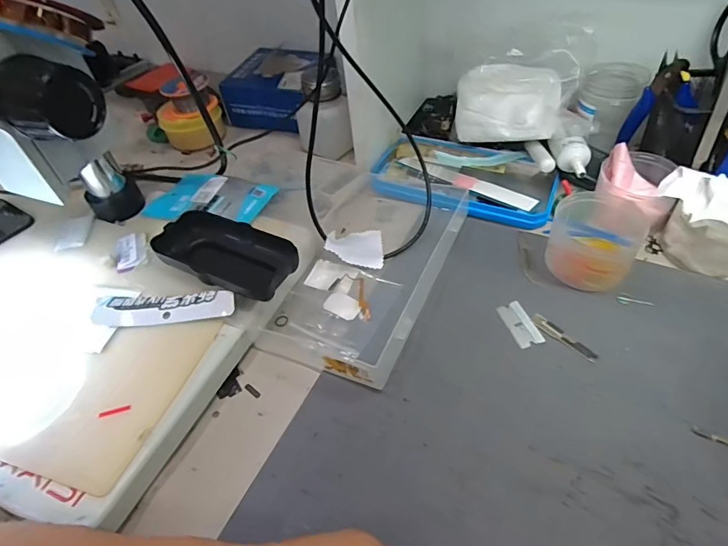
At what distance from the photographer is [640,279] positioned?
1.120 feet

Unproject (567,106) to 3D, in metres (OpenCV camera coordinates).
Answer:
(0.208, -0.170, 0.444)

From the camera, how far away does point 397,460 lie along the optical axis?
0.887 feet

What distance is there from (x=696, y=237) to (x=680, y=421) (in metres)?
0.147

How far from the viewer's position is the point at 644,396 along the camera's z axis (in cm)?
27.7

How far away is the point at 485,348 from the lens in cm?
31.4

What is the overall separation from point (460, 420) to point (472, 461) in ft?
0.084

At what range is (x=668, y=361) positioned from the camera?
0.961 feet

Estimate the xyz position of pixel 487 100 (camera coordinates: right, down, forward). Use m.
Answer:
(0.122, -0.169, 0.430)

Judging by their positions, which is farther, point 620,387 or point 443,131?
point 443,131

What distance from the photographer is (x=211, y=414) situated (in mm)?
307

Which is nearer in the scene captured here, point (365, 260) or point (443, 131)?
point (365, 260)

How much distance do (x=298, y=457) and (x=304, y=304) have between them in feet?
0.392

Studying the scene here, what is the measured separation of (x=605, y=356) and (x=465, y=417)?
10.9 centimetres

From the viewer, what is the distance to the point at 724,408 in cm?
26.8

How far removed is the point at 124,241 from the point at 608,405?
0.387 m

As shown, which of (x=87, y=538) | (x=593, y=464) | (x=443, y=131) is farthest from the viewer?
(x=443, y=131)

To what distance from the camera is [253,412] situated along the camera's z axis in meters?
0.305

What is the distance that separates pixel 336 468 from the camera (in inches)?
10.66

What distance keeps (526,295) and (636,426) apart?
0.115 meters

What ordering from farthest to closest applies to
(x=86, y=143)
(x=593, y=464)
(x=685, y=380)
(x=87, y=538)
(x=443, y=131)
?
1. (x=443, y=131)
2. (x=86, y=143)
3. (x=685, y=380)
4. (x=593, y=464)
5. (x=87, y=538)

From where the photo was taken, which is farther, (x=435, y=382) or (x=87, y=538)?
(x=435, y=382)

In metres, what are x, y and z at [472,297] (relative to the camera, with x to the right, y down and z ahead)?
(0.084, 0.019, 0.343)
